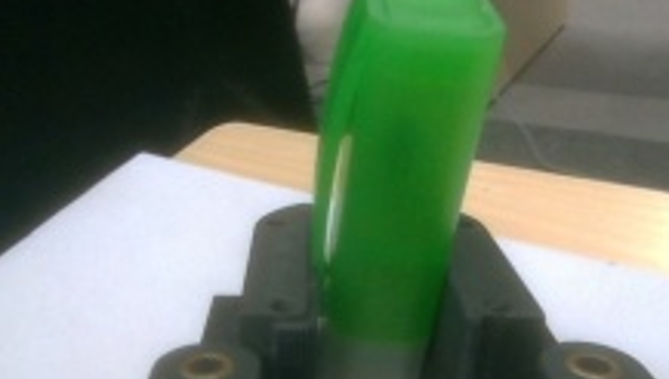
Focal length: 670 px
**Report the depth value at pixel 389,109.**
approx. 74 mm

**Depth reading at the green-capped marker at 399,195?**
approx. 78 mm

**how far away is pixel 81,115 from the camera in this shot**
approx. 1131 mm

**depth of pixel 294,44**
approx. 1493 mm

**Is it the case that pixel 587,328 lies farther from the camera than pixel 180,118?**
no

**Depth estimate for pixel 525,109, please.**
approx. 1855 mm

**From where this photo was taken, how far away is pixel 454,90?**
approx. 73 mm

